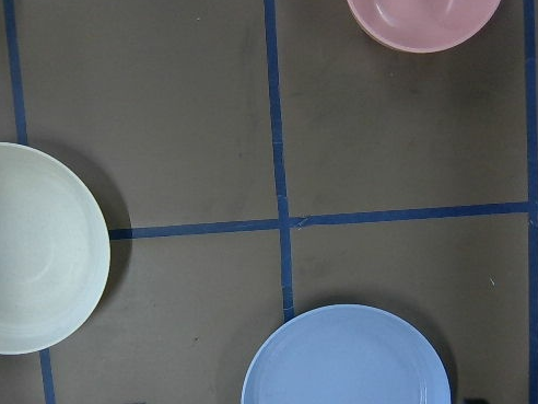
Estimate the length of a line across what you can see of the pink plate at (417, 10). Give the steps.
True span ≈ 11.8 cm
Edges: (351, 9), (495, 9)
Span in the image = 495 − 351 = 144 px
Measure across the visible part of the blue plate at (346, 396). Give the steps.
True span ≈ 20.2 cm
Edges: (242, 398), (449, 398)
Span in the image = 449 − 242 = 207 px
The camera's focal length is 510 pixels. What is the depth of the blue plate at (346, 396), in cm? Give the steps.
Depth = focal length × true span ÷ span in the image = 510 × 20.2 ÷ 207 = 49.8 cm
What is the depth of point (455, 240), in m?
0.492
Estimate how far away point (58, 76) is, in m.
0.483
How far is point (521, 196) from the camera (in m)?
0.486
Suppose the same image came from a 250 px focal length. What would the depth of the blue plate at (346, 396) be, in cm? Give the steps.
Depth = focal length × true span ÷ span in the image = 250 × 20.2 ÷ 207 = 24.4 cm
